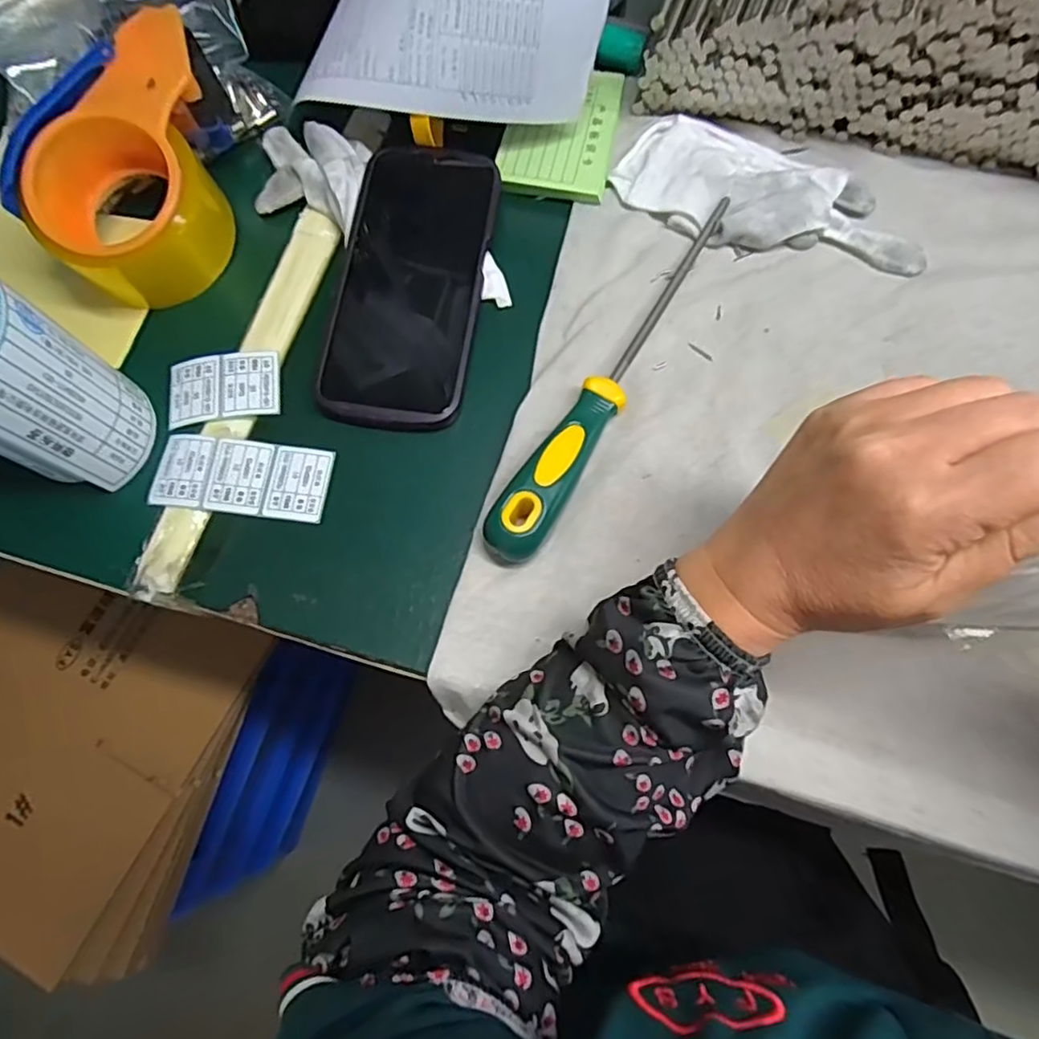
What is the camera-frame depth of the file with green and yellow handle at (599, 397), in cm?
33.2
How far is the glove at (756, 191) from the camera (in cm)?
37.2
